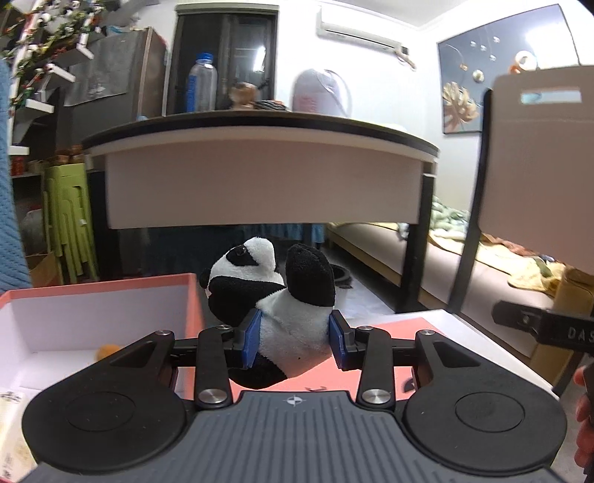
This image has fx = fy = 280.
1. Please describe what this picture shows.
The picture shows a black gripper with blue-tipped jaws at a black-and-white plush panda inside a furnished room, with an open pink-edged box to the left and a table behind.
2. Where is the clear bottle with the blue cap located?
The bottle is standing on top of the table.
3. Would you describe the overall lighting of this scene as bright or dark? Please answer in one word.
Bright
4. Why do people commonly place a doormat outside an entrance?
A doormat allows people to wipe dirt and moisture from their shoes before entering.
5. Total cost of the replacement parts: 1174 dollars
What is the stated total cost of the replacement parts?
The stated total cost of the replacement parts is 1174 dollars.
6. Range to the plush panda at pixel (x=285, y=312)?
0.14 metres
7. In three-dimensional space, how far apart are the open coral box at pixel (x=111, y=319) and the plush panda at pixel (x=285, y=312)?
0.32 metres
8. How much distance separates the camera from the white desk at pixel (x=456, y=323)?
0.47 metres
